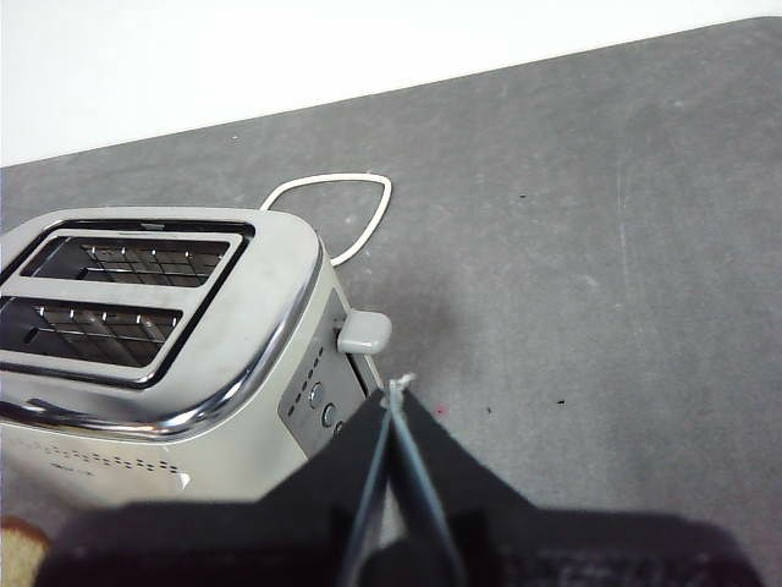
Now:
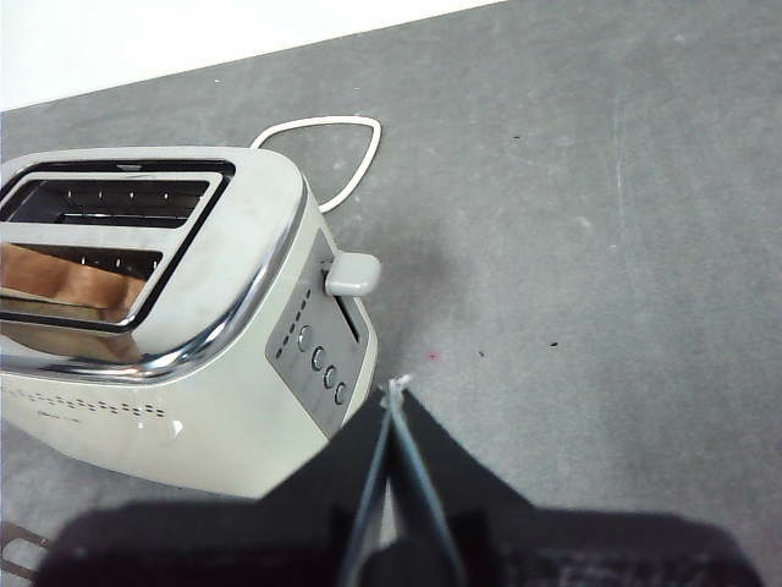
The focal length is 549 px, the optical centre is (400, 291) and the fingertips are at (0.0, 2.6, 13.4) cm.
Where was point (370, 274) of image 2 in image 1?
[381, 333]
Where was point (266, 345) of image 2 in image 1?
[280, 403]
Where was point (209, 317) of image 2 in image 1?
[226, 375]
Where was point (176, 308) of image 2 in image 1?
[195, 366]
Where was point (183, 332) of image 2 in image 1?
[201, 390]
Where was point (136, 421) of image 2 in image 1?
[149, 476]
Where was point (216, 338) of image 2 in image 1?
[233, 396]
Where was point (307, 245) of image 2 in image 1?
[321, 304]
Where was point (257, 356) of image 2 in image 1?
[270, 414]
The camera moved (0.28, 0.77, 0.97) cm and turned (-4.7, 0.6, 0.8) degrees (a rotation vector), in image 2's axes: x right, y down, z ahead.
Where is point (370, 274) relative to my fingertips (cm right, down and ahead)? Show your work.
Same point in image 1: (381, 333)
Lens distortion: small
With the camera's turn undone = (381, 333) rotated by (4.7, -0.6, -0.8) degrees = (376, 288)
Disparity in y = 288 - 274 = 14 px
Pixels from centre = 288 - 291 = -3 px
Depth = (focal length × move down - pixels from centre × move ahead) / disparity = (549 × 0.77 - (-3) × 0.97) / 14 = (422.73 - (-2.91)) / 14 = 425.64 / 14 = 30.4 cm
Right of the camera = (x - centre x) × depth / focal length = (370 - 400) × 30.4 / 549 = -1.7 cm
Down from the camera = (y - centre y) × depth / focal length = (274 - 291) × 30.4 / 549 = -0.9 cm
Offset = (right, down, depth) - fingertips = (-1.7, -0.9, 30.4) - (0.0, 2.6, 13.4) = (-1.7, -3.5, 17.0) cm
Between the fingers? no
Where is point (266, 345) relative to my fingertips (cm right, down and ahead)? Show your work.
Same point in image 1: (280, 403)
Lens distortion: small
With the camera's turn undone = (280, 403) rotated by (4.7, -0.6, -0.8) degrees = (277, 359)
Disparity in y = 359 - 345 = 14 px
Pixels from centre = 359 - 291 = 68 px
Depth = (focal length × move down - pixels from centre × move ahead) / disparity = (549 × 0.77 - 68 × 0.97) / 14 = (422.73 - 65.96) / 14 = 356.77 / 14 = 25.5 cm
Right of the camera = (x - centre x) × depth / focal length = (266 - 400) × 25.5 / 549 = -6.2 cm
Down from the camera = (y - centre y) × depth / focal length = (345 - 291) × 25.5 / 549 = 2.5 cm
Offset = (right, down, depth) - fingertips = (-6.2, 2.5, 25.5) - (0.0, 2.6, 13.4) = (-6.2, -0.1, 12.1) cm
Between the fingers? no
